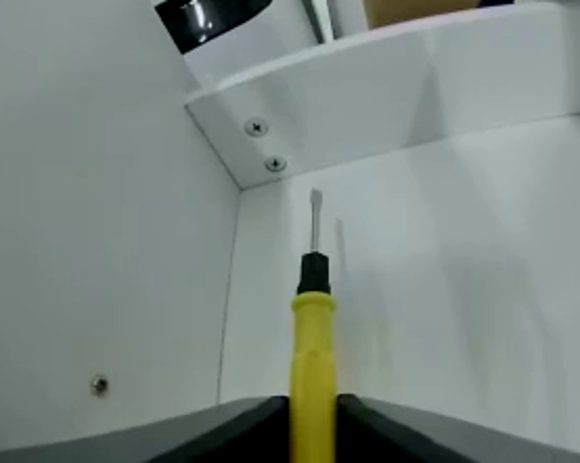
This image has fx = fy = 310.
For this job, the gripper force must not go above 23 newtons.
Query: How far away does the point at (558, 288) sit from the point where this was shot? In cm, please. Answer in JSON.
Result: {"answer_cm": 13.3}
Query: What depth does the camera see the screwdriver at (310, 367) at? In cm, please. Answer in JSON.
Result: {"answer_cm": 11.4}
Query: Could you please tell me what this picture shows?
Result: A screwdriver with a yellow handle is held by a dark gripper in front of white panels that meet at a corner.
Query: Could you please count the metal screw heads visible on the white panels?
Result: Three screw heads
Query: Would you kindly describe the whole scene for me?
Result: A yellow-handled screwdriver with a black collar and a metal shaft points away from the camera, held between dark gripper fingers. Around it are plain white panels with metal screw heads set into them. Along the top edge, parts of a few other objects can be seen, including something black and white and something tan.
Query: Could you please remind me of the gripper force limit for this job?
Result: The gripper force limit is 23 newtons.
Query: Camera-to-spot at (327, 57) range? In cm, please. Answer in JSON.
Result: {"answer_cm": 17.0}
